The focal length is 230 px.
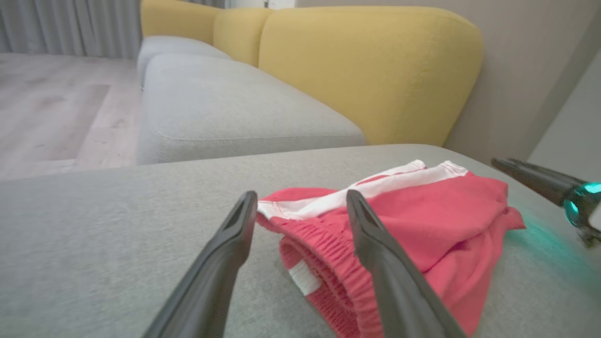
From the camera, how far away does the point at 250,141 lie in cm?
48.5

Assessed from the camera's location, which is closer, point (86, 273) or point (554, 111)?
point (86, 273)

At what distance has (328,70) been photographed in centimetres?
84.7

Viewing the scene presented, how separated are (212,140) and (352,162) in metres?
0.275

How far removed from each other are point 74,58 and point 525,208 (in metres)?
3.438

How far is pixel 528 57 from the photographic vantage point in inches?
23.95

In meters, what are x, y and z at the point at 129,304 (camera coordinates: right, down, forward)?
(-0.096, 0.071, 0.124)

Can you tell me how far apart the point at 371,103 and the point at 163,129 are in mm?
560

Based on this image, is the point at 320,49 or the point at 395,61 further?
the point at 320,49

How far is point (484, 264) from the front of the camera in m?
0.154

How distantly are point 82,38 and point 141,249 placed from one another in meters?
3.523

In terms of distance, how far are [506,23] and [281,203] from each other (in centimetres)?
91.4

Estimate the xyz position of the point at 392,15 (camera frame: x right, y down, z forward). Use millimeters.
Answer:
(261, -469, 641)

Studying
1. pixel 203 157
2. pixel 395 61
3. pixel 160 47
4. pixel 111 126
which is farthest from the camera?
pixel 160 47

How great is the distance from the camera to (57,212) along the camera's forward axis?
0.172 m

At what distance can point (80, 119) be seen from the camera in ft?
3.663

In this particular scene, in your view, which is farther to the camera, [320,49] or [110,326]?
[320,49]

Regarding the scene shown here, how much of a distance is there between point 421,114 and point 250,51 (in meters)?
1.227

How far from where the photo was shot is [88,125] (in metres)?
1.085

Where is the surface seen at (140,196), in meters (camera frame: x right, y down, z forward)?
(-0.146, 0.016, 0.206)

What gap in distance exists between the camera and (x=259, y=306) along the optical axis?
5.36 inches

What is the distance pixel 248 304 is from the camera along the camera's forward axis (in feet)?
0.447

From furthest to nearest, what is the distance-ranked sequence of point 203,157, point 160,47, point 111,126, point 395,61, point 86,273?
point 160,47
point 111,126
point 395,61
point 203,157
point 86,273
